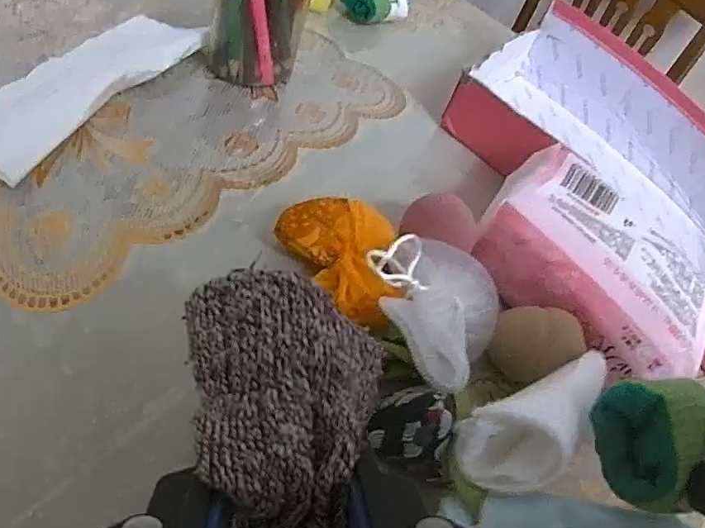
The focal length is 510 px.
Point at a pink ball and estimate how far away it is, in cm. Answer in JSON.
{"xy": [441, 218], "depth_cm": 23.0}
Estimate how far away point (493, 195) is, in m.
0.304
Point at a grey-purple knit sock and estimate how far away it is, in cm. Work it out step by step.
Pixel: (285, 371)
Edge pixels: (196, 430), (367, 418)
Apparent size = sqrt((367 - 196)^2 + (430 - 418)^2) = 171 px
Real size ≈ 3.6 cm
Depth = focal length * real size / apparent size = 510 * 3.6 / 171 = 10.7 cm
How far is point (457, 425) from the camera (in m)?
0.172
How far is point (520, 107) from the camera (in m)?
0.367
